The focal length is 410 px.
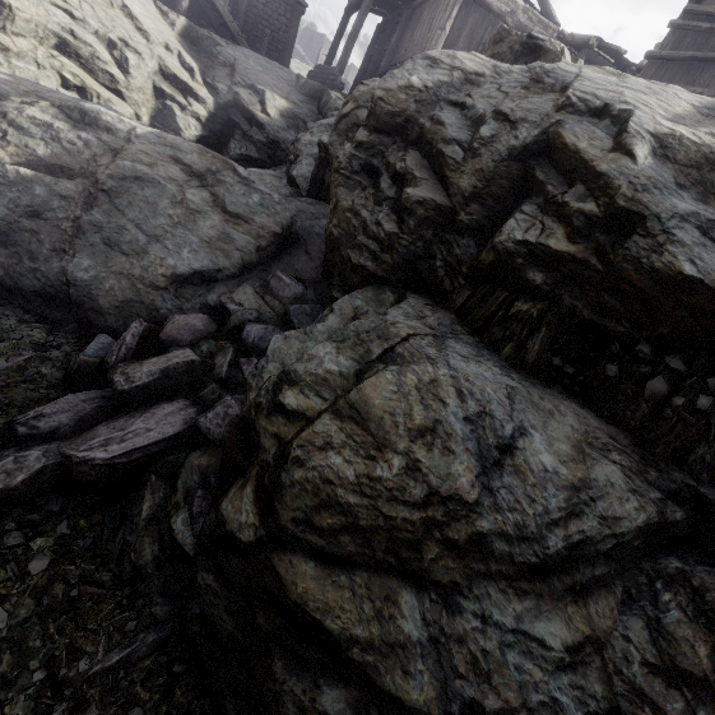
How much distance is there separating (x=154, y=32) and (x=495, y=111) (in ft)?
46.4

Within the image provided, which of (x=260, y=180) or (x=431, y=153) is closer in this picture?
(x=431, y=153)

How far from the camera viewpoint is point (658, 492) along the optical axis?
327cm

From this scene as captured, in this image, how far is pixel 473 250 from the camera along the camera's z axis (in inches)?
196

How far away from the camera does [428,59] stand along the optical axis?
20.8ft

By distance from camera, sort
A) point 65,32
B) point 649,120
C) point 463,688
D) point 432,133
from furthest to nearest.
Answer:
point 65,32
point 432,133
point 649,120
point 463,688

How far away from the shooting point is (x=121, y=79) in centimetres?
1272

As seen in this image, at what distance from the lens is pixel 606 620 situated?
2.93 m

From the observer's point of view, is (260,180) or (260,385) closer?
(260,385)

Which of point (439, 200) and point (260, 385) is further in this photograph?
point (439, 200)

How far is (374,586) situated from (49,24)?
629 inches

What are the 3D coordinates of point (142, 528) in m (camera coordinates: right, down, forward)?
(-2.14, 1.70, 4.00)

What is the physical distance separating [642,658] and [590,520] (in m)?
0.93

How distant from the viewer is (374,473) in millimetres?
2846

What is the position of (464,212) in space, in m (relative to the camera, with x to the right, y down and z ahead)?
(1.31, -1.77, 5.03)

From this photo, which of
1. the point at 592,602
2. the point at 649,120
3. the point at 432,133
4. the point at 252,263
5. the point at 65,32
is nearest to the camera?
the point at 592,602

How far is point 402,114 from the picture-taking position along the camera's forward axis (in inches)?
238

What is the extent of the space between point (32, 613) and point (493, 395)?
14.1ft

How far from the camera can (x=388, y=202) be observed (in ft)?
19.1

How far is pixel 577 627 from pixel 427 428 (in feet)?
5.76

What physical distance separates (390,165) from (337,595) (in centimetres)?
555

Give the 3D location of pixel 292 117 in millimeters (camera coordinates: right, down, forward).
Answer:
(-2509, -9215, 15966)

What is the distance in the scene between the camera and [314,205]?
9187mm
